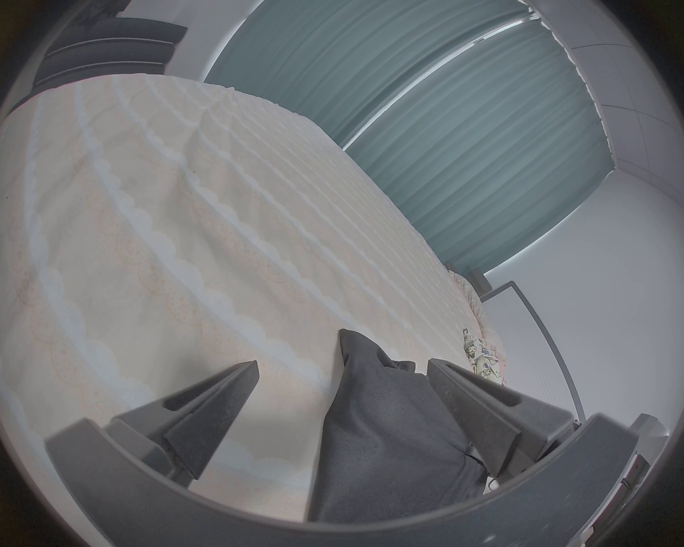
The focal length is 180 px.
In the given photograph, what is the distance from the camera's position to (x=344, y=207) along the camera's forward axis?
1.293 feet

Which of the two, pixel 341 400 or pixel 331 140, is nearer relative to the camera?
pixel 341 400

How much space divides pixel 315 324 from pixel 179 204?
16.1 centimetres

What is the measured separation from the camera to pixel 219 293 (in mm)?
117

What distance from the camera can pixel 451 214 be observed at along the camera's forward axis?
1387mm

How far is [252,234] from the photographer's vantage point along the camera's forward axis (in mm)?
167

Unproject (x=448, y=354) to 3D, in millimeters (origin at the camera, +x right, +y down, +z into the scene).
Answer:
(260, 195, 389)

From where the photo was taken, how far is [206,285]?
0.365ft

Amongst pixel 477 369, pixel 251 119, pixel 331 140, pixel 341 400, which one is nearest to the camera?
pixel 341 400

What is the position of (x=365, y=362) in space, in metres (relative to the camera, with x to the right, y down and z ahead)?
(0.022, 0.081, 0.158)

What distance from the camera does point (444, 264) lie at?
1.70m

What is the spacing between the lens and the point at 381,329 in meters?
0.24

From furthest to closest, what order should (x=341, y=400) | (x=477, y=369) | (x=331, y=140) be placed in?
1. (x=331, y=140)
2. (x=477, y=369)
3. (x=341, y=400)

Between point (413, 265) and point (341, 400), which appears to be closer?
point (341, 400)

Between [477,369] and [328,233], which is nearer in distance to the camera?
[328,233]

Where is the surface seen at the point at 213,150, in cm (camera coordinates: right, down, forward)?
(-16.7, -16.1, 18.3)

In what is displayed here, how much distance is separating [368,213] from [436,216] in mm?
1215

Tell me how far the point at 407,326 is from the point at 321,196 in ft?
0.94

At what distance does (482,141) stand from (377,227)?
138.3 centimetres

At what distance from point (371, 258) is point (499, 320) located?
5.005ft

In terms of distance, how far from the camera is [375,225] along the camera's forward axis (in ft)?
1.64

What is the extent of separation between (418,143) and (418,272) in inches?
45.48

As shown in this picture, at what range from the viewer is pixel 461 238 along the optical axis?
58.56 inches
